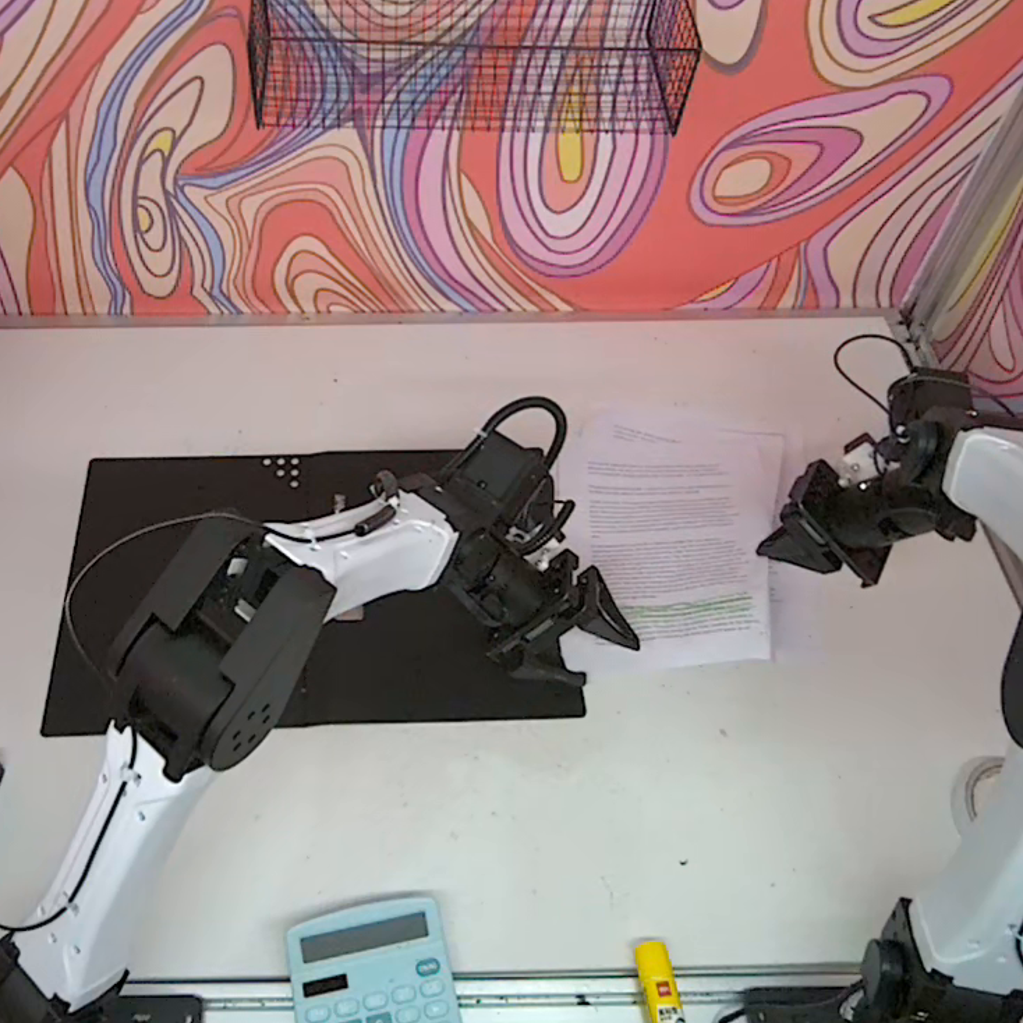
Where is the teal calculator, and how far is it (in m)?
(377, 998), 0.750 m
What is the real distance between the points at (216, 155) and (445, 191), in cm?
25.7
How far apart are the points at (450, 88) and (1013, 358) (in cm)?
67.8
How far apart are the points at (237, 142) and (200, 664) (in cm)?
68.6
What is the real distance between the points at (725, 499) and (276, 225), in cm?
57.8
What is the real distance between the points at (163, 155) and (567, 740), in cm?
72.9
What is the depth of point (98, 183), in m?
1.133
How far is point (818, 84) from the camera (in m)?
1.061
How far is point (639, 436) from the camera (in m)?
1.127
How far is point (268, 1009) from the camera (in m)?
0.772
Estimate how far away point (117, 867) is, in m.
0.606
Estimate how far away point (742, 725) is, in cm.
91.8
